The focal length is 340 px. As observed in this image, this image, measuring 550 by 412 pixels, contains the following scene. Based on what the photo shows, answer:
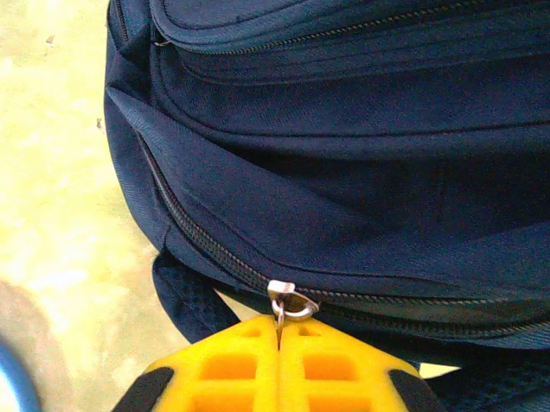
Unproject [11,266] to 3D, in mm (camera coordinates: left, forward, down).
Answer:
(144, 184, 33)

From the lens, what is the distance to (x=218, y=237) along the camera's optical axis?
9.7 centimetres

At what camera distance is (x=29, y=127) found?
0.195m

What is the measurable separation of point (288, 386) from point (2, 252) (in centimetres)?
19.7

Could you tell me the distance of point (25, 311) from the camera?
18.1cm

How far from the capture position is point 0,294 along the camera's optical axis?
0.596 ft

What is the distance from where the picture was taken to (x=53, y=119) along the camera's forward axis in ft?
0.644

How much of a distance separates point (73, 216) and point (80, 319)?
0.057 meters

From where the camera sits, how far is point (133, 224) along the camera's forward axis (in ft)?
0.626

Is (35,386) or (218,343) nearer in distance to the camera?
(218,343)

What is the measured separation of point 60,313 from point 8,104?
0.125 m

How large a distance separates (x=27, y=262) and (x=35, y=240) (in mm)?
12

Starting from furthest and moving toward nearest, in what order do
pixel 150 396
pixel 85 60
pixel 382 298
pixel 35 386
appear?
pixel 85 60 > pixel 35 386 > pixel 382 298 > pixel 150 396

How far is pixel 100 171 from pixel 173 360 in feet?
0.518

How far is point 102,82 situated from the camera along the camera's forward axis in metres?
0.201

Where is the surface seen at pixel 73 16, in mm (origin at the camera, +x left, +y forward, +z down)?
(123, 206, -116)

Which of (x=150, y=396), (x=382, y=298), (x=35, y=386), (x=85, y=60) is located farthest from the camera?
(x=85, y=60)

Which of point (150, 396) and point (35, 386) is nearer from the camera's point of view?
point (150, 396)

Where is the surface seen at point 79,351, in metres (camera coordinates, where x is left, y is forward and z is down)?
(0.105, 0.180, 0.078)

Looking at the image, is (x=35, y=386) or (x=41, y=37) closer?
(x=35, y=386)

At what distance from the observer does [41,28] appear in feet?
0.667

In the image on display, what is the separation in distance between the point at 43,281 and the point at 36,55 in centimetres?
13.3

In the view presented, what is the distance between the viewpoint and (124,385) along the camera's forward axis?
0.587 ft
